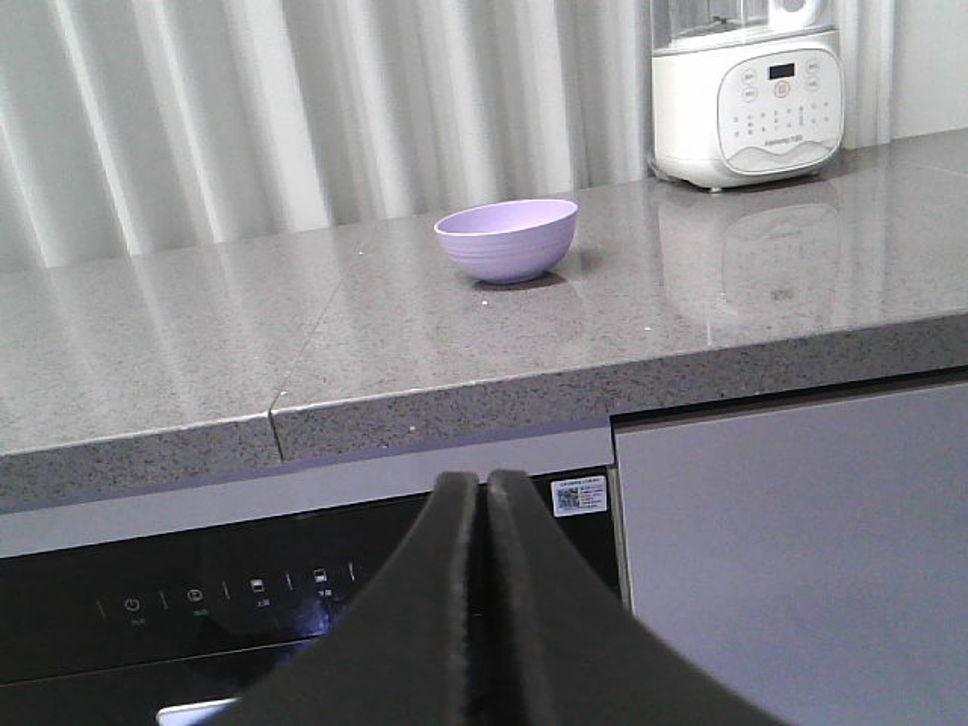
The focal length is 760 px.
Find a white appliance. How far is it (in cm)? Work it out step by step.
Pixel: (747, 74)
Opposite edges: (652, 95), (843, 95)
Span in pixels = 843 - 652 = 191 px
True span: about 22.5 cm
Depth = focal length * true span / span in pixels = 760 * 22.5 / 191 = 89.5 cm
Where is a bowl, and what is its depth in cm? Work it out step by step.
Pixel: (502, 242)
Opposite edges: (446, 253), (574, 230)
Span in pixels = sqrt((574 - 446)^2 + (253 - 230)^2) = 130 px
True span: about 11.7 cm
Depth = focal length * true span / span in pixels = 760 * 11.7 / 130 = 68.4 cm
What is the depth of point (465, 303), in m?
0.669
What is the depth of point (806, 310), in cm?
53.7
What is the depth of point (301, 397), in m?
0.522
